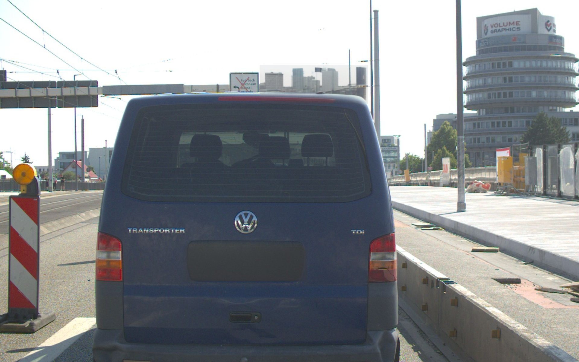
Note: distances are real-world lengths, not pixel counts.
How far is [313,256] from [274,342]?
523mm

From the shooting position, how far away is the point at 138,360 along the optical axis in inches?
224

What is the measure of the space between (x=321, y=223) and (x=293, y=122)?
59 cm

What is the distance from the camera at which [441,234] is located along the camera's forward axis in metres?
23.6

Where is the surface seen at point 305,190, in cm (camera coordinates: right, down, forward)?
(10, 7, 578)

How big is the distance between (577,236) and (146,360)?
47.1 feet

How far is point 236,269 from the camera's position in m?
5.86

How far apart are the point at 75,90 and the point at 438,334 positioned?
70.7m

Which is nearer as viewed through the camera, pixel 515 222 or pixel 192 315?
pixel 192 315

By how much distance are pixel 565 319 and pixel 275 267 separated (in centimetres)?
554

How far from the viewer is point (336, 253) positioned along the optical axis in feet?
19.1

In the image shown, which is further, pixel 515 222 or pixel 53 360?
pixel 515 222

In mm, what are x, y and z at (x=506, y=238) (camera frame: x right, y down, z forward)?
(4150, 1150, 19581)

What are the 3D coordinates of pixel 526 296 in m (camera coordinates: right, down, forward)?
(2.83, 1.40, 12.26)

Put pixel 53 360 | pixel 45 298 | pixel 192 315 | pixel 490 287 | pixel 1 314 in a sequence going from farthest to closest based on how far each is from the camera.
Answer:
1. pixel 490 287
2. pixel 45 298
3. pixel 1 314
4. pixel 53 360
5. pixel 192 315

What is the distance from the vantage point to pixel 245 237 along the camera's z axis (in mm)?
5765

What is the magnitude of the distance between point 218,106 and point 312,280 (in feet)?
3.65

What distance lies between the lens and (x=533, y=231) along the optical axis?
66.3 ft

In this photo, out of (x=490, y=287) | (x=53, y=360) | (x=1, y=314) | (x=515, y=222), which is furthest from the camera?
(x=515, y=222)

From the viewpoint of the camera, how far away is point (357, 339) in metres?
5.79

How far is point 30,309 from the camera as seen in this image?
9407 mm

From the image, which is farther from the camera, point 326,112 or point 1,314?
point 1,314

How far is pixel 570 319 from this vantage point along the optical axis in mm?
10369
